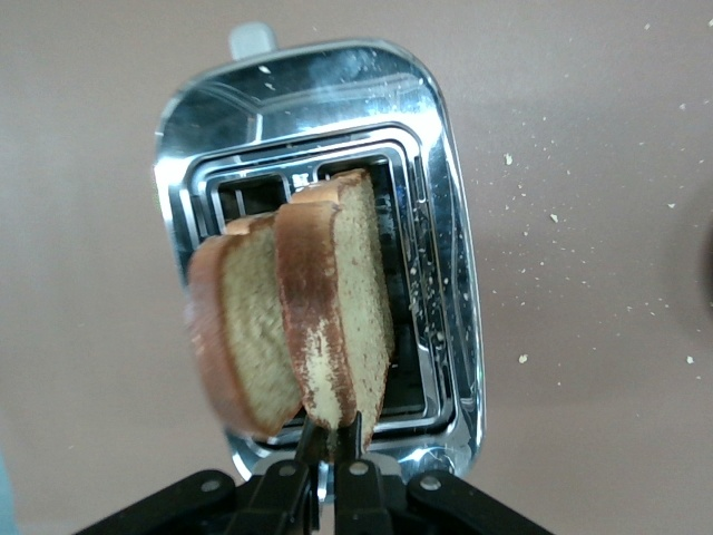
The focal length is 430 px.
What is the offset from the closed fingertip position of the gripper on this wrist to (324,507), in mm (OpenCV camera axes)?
(-8, 59, 56)

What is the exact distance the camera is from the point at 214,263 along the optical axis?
18.4 centimetres

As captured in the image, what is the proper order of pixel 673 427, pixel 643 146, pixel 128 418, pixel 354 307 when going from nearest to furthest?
pixel 354 307
pixel 643 146
pixel 673 427
pixel 128 418

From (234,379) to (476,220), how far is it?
0.887 feet

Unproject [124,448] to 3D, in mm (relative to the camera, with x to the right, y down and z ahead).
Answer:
(-258, 193, 467)

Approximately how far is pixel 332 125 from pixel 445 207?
2.58 inches

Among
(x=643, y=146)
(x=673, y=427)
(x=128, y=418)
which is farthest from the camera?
(x=128, y=418)

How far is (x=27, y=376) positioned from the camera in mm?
457

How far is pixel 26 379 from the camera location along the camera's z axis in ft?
1.50

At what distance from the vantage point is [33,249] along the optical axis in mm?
424

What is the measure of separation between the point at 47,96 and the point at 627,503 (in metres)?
0.68

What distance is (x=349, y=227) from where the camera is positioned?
17.3 centimetres

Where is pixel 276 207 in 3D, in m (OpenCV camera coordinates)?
(-0.043, -0.033, 0.224)

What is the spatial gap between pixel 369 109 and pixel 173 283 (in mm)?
302

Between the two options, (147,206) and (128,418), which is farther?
(128,418)

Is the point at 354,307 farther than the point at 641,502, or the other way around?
the point at 641,502

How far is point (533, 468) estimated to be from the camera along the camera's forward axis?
43.4 cm

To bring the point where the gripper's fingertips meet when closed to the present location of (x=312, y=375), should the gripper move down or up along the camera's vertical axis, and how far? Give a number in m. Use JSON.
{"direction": "up", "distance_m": 0.029}

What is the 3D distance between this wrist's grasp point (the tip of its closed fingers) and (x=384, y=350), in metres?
0.06

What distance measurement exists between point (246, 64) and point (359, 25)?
19.8 centimetres

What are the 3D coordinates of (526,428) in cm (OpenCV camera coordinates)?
(16.5, 15.5, 42.5)

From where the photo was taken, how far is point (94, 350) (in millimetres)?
444

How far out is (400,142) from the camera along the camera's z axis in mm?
202

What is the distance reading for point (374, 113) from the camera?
0.652 feet

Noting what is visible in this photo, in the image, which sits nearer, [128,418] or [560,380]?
[560,380]

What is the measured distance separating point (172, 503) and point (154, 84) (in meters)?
0.38

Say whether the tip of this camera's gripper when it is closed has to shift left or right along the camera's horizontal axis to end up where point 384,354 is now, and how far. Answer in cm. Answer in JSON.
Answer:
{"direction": "right", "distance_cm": 2.2}
